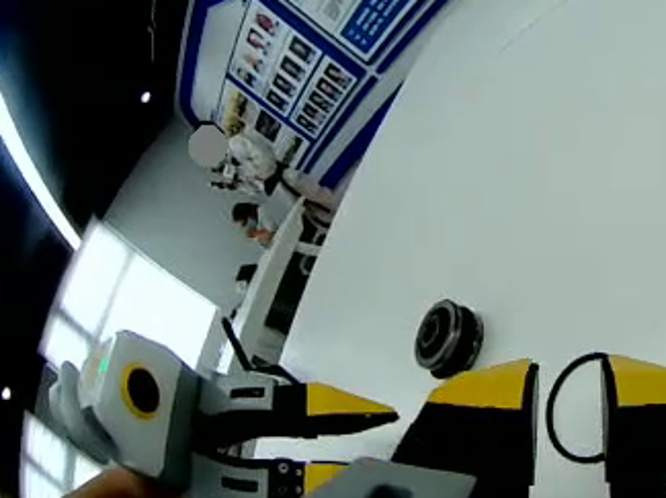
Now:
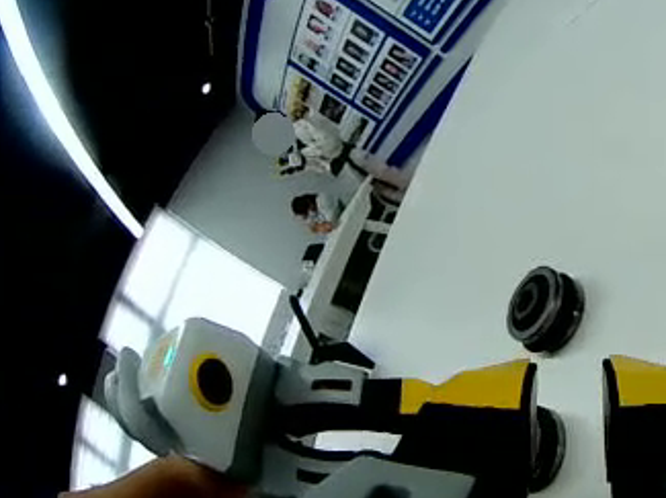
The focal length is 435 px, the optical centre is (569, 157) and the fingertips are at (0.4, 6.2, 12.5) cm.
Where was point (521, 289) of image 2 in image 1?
[427, 320]
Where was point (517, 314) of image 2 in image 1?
[423, 343]
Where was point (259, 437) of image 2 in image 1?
[187, 446]
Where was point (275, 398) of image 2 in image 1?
[199, 408]
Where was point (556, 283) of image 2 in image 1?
[456, 316]
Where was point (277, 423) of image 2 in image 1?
[203, 432]
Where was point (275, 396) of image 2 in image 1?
[199, 406]
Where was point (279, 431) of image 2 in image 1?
[208, 442]
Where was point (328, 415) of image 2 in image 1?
[247, 422]
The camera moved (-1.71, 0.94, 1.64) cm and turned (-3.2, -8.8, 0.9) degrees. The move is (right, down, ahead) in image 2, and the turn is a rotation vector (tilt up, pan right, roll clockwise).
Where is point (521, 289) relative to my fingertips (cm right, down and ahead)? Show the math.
Same point in image 1: (427, 320)
Lens distortion: too large to triangulate
Depth ≈ 22.0 cm
Right of the camera ≈ -2.5 cm
Down from the camera ≈ 7.0 cm
From the fingertips = (right, down, depth) - fingertips = (-2.5, 7.0, 22.0) - (0.4, 6.2, 12.5) = (-2.9, 0.8, 9.5) cm
If I closed now, would that point be between the fingertips? no
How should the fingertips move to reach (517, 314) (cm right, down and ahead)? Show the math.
Same point in image 1: (423, 343)
Lens distortion: too large to triangulate
Depth ≈ 20.7 cm
Right of the camera ≈ -2.6 cm
Down from the camera ≈ 7.9 cm
From the fingertips = (right, down, depth) - fingertips = (-2.6, 7.9, 20.7) - (0.4, 6.2, 12.5) = (-3.0, 1.7, 8.2) cm
If I closed now, would that point be between the fingertips? no
